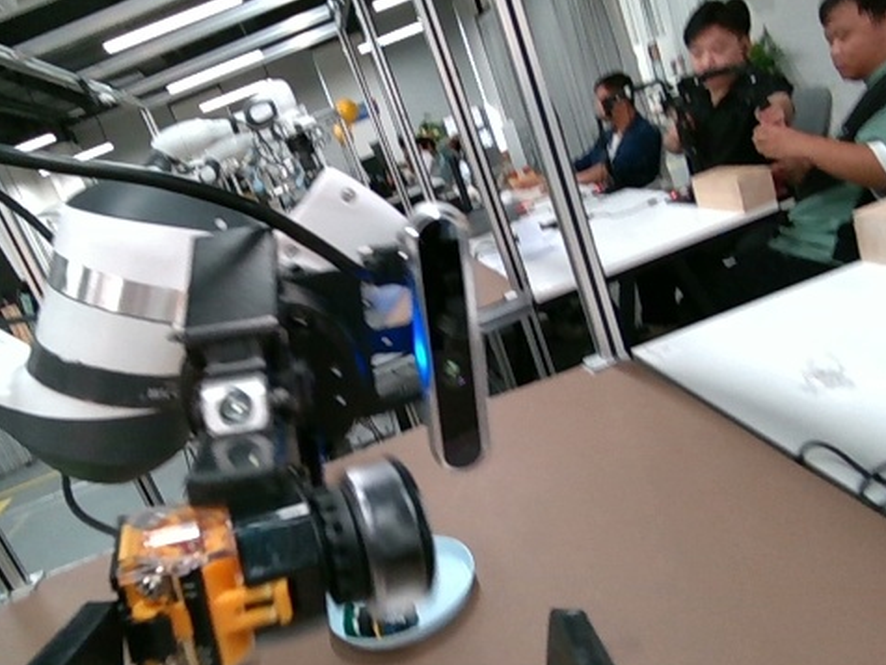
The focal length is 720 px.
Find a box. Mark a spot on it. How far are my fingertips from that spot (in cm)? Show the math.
Where the fingertips would meet: at (342, 623), depth ≈ 16.4 cm
Box: at (734, 189), depth ≈ 196.1 cm
Forward = object depth - fingertip depth = 196.1 - 16.4 = 179.7 cm
Right of the fingertips ≈ 95.4 cm
Down from the fingertips ≈ -52.9 cm
Total distance = √(forward² + right² + down²) = √(179.7² + 95.4² + (-52.9)²) = 210.2 cm
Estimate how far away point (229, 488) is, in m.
0.235
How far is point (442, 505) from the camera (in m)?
1.020
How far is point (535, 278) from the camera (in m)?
2.054
